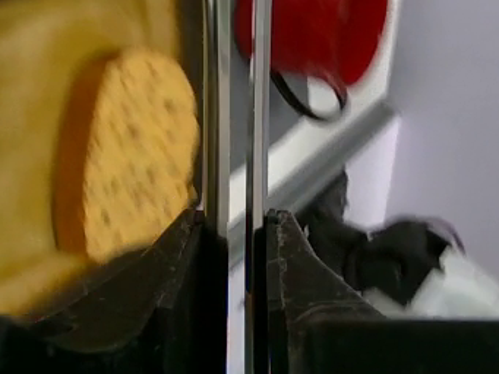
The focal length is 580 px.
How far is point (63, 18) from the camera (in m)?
0.274
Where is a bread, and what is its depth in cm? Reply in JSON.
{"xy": [128, 143], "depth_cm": 30.3}
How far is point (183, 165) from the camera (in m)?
0.343
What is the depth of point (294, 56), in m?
0.394
